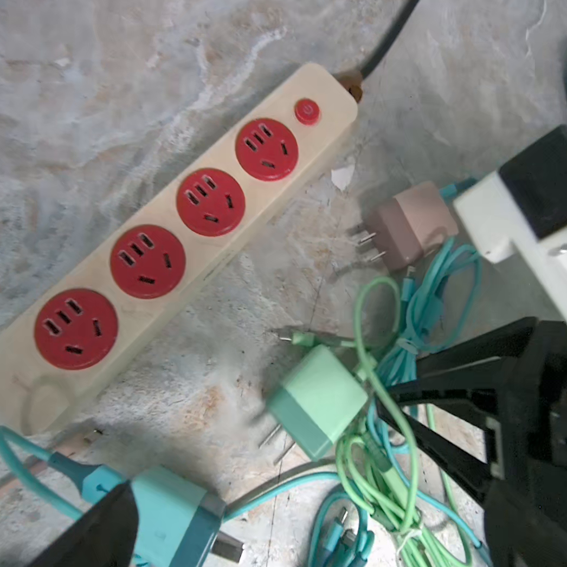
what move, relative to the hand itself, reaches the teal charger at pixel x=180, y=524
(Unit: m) 0.058 m left / 0.074 m down / 0.038 m forward
